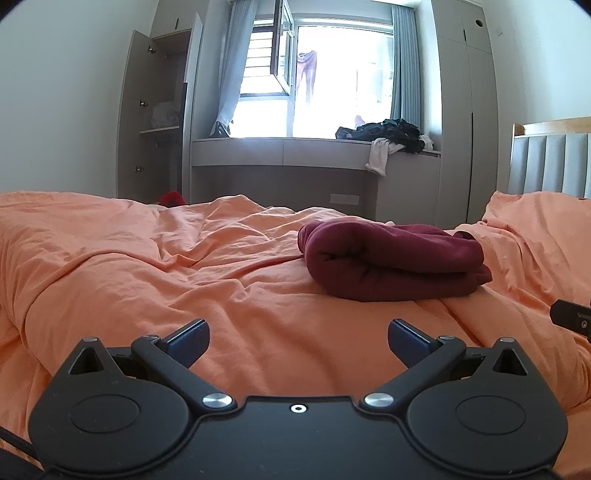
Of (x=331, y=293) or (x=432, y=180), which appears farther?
(x=432, y=180)

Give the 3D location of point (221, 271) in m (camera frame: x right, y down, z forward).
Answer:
(-0.116, 0.023, 0.408)

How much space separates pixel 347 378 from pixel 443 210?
6.615ft

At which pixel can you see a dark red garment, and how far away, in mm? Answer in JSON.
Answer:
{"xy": [395, 259], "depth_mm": 249}

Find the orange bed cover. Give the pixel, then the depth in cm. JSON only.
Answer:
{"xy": [185, 266], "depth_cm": 45.5}

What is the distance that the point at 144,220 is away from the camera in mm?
725

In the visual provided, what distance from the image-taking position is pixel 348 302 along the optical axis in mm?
248

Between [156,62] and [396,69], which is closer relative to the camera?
[156,62]

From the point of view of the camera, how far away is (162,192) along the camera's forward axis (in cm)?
230.1

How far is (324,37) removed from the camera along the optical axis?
217.3 cm

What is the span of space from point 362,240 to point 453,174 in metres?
1.966

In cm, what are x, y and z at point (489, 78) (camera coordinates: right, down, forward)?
(154.7, -145.0, 149.0)

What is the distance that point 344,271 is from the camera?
24.7 centimetres

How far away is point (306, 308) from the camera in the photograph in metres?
0.234

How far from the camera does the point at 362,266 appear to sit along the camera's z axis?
0.253 m

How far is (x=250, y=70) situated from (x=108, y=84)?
1383 millimetres

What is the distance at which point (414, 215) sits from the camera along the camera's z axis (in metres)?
1.879

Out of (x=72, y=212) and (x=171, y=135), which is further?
(x=171, y=135)

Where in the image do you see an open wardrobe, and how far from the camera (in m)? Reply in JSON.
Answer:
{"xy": [159, 115], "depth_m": 1.872}

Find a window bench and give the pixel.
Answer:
(296,151)

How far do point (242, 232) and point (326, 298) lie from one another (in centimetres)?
36.9
